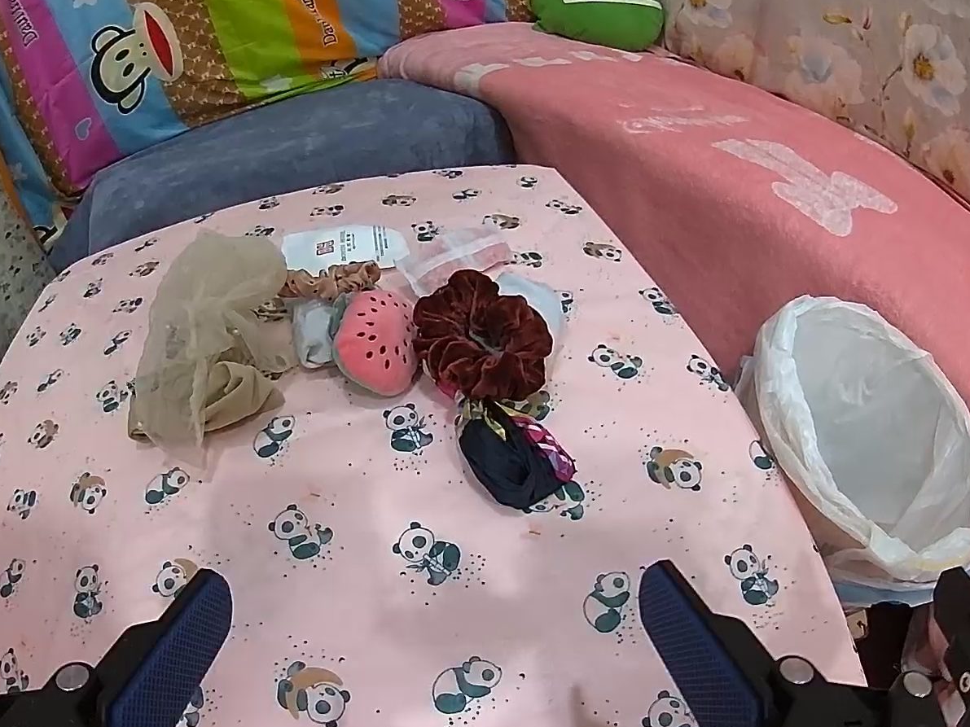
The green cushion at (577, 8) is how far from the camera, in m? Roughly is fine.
Roughly 0.90 m.
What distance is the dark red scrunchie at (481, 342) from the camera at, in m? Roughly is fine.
Roughly 0.29 m.
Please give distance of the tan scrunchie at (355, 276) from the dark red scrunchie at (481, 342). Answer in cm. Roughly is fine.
Roughly 10 cm.
